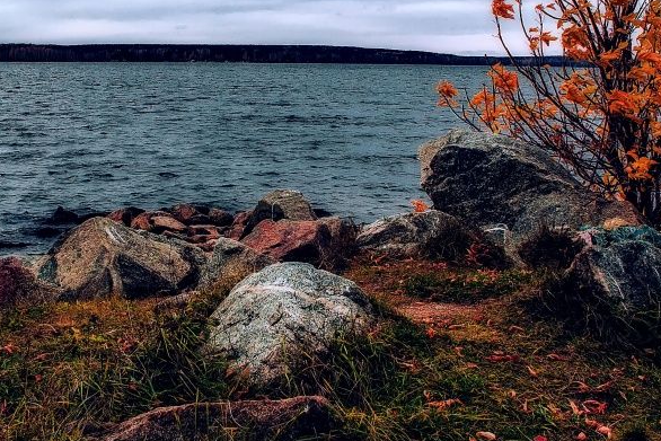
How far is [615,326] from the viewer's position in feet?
21.2

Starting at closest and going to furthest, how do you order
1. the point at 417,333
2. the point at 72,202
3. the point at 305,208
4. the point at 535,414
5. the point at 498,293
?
1. the point at 535,414
2. the point at 417,333
3. the point at 498,293
4. the point at 305,208
5. the point at 72,202

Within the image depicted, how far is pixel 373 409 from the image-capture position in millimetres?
5169

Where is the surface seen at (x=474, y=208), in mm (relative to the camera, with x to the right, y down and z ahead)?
(1976, -190, 10664)

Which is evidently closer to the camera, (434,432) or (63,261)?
(434,432)

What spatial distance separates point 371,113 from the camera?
61.3 meters

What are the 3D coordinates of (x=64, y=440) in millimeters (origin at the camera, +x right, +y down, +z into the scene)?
(-1632, 1348, 4434)

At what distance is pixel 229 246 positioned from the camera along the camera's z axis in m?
10.5

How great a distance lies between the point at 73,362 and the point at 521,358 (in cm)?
365

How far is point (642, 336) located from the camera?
637cm

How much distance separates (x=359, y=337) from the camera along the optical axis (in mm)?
5903

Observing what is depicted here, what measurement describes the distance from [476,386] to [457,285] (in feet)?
8.45

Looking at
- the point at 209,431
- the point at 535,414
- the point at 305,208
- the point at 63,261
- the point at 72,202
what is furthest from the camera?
the point at 72,202

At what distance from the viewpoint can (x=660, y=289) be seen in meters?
6.71

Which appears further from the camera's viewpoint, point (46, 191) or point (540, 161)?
point (46, 191)

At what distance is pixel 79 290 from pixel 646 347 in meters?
6.28

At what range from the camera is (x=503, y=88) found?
8.74 m

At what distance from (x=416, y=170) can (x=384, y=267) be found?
2021 cm

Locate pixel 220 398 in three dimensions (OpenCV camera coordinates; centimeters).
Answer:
(-77, 123, 513)

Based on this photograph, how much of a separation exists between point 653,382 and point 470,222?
16.1 ft

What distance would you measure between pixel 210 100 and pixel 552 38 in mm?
65246

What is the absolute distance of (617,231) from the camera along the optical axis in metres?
7.06

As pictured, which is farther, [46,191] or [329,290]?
[46,191]
